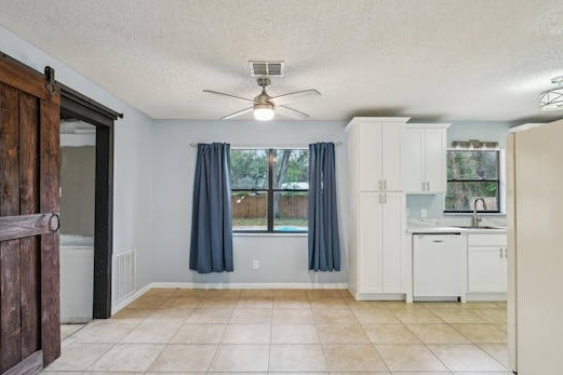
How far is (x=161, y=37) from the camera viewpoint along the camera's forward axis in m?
2.33

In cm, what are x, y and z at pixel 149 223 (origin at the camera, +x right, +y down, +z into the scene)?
(-186, 51, 451)

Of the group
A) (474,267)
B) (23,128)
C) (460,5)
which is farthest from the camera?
(474,267)

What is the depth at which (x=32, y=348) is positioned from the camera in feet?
7.56

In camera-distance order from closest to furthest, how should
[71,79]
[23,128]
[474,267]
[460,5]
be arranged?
[460,5] < [23,128] < [71,79] < [474,267]

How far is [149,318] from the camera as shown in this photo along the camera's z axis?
341cm

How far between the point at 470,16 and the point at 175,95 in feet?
9.32

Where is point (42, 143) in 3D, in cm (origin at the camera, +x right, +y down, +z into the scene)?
(-178, -32, 243)

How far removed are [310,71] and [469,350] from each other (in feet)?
9.19

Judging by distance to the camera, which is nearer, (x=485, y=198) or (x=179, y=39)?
(x=179, y=39)

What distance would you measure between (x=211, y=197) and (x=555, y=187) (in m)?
3.69

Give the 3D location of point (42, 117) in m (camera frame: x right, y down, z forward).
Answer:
(-1.78, -0.52, 2.44)

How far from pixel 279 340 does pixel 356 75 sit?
2542mm

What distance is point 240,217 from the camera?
4.75 meters

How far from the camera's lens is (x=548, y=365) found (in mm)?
1774

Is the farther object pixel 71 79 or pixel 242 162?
pixel 242 162

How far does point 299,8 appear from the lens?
76.7 inches

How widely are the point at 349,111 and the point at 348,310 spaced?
2.49 meters

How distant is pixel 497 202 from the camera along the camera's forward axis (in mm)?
4560

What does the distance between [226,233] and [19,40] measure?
2.88m

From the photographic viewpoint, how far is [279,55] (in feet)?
8.39

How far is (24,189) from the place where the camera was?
226 cm

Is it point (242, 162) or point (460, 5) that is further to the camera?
point (242, 162)
